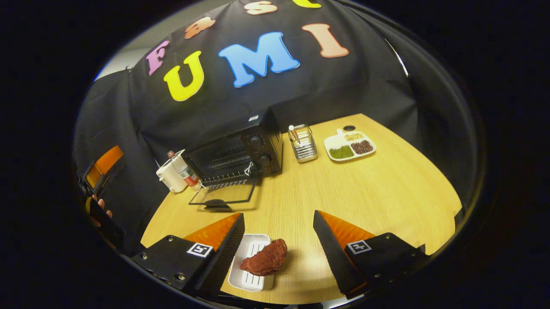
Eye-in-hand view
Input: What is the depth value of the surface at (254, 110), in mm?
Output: It's roughly 652 mm from the lens.
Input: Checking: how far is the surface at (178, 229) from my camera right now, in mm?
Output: Depth: 325 mm.
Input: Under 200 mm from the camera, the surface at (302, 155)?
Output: No.
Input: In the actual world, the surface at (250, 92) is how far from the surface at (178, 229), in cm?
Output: Just about 73.3 cm.
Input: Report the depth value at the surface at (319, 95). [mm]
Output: Roughly 578 mm.
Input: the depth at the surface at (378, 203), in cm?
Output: 20.6 cm or so.
